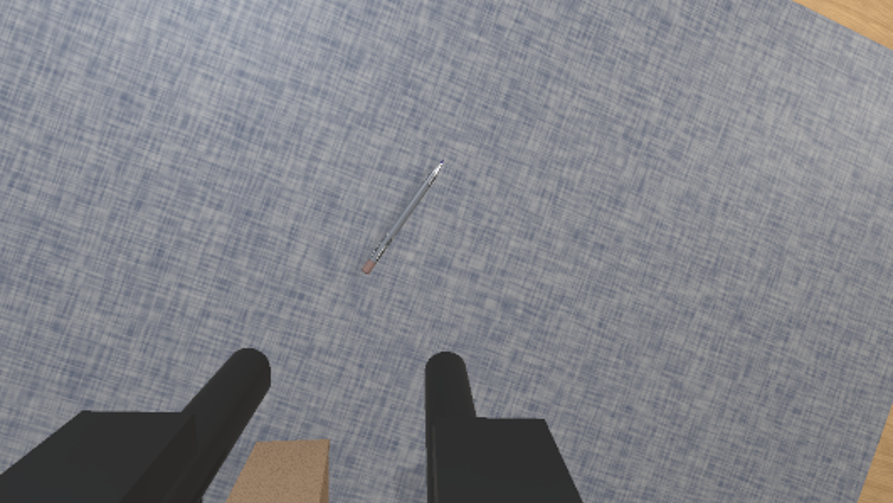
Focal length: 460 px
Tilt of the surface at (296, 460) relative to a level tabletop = 90°
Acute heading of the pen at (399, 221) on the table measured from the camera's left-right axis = 55°
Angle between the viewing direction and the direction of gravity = 11°
